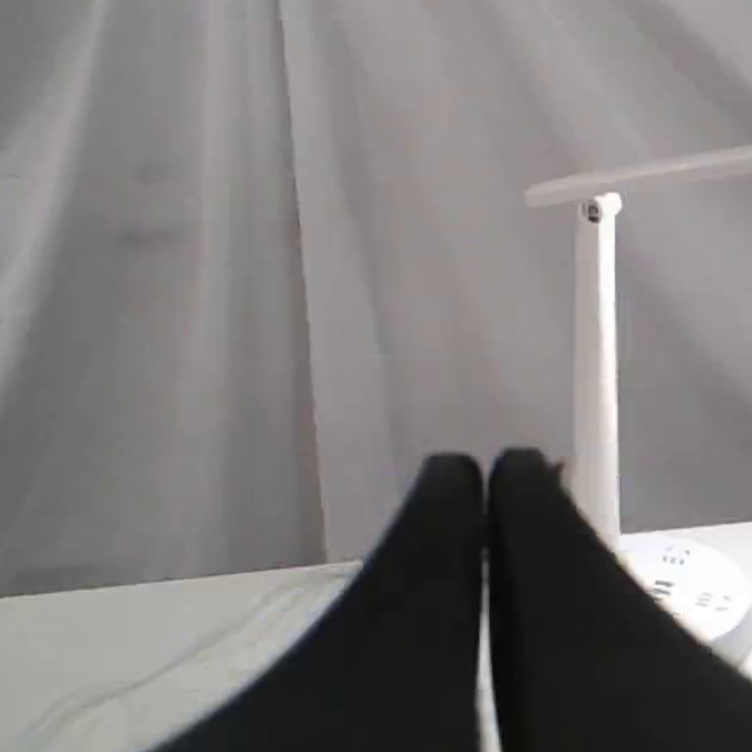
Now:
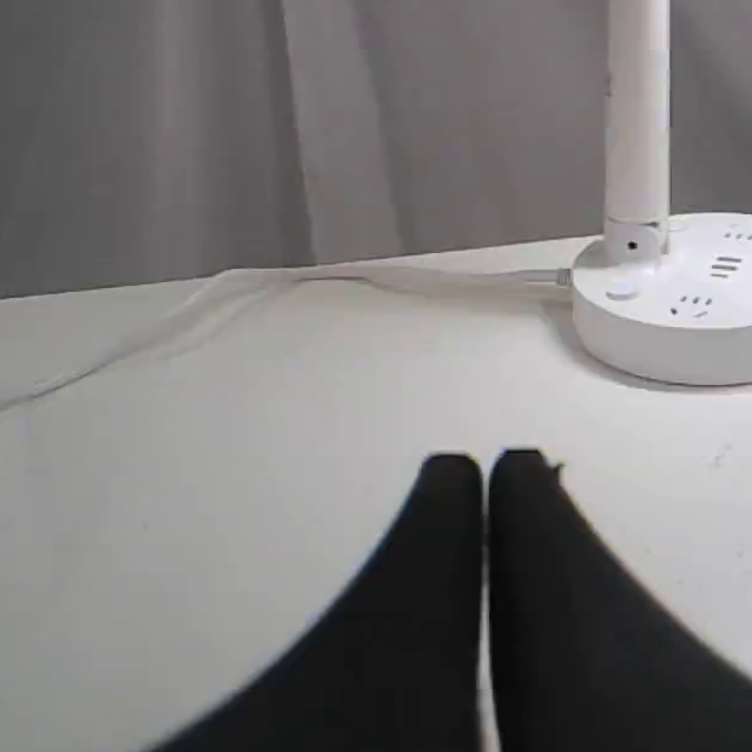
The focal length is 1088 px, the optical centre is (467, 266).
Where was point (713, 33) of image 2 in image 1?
[669, 303]
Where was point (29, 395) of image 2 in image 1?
[130, 685]
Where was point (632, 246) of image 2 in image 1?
hidden
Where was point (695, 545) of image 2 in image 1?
out of view
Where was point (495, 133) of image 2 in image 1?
[483, 388]
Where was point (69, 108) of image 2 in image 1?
[112, 362]
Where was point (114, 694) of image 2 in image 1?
out of view
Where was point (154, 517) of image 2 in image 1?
out of view
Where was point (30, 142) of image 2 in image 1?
[76, 391]
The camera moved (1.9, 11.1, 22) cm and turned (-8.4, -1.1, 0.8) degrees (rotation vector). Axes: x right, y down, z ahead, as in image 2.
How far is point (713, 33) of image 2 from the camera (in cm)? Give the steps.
Match in image 1: (669, 303)
Lens distortion: small
Without the rotation = (669, 303) rotated by (8.4, 1.1, -0.8) degrees = (691, 140)
Shift in y = 140 - 33 = 107 px
Pixels from centre = 140 - 266 = -126 px
Depth = (focal length · move down - pixels from centre · move ahead) / shift = (1088 · 11.1 - (-126) · 22) / 107 = (12076.8 - (-2772)) / 107 = 14848.8 / 107 = 138.8 cm
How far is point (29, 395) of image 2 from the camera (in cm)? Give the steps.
Match in image 1: (130, 685)
Lens distortion: small
Without the rotation = (130, 685) rotated by (8.4, 1.1, -0.8) degrees = (171, 513)
Shift in x = 171 - 29 = 142 px
Pixels from centre = 171 - 467 = -296 px
Depth = (focal length · move right - pixels from centre · move ahead) / shift = (1088 · 1.9 - (-296) · 22) / 142 = (2067.2 - (-6512)) / 142 = 8579.2 / 142 = 60.4 cm
